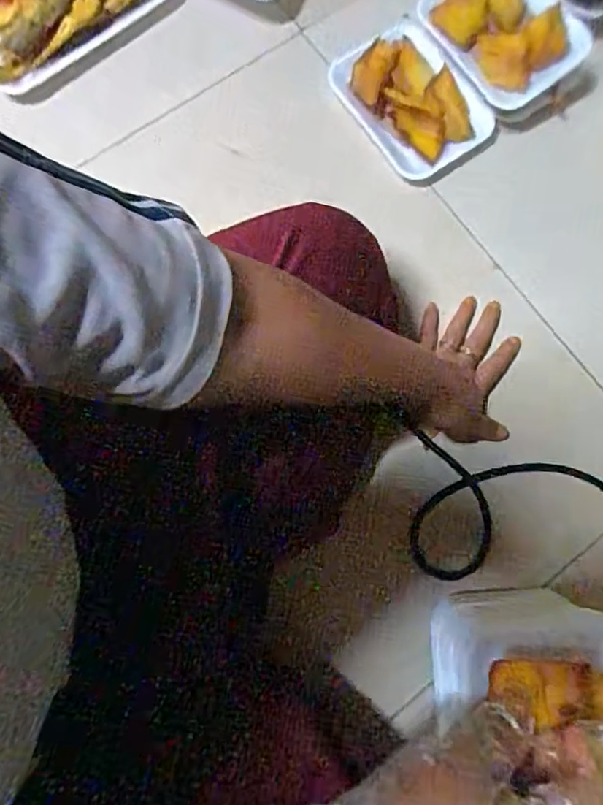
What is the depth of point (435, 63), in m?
0.562
